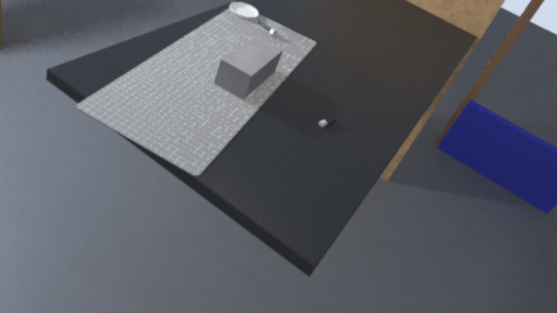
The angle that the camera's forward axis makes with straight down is 51 deg.
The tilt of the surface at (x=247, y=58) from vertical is 90 deg.
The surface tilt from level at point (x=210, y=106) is 0 deg.
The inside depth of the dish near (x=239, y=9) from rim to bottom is 0.01 m.
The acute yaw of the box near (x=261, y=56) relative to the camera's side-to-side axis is 65 deg.
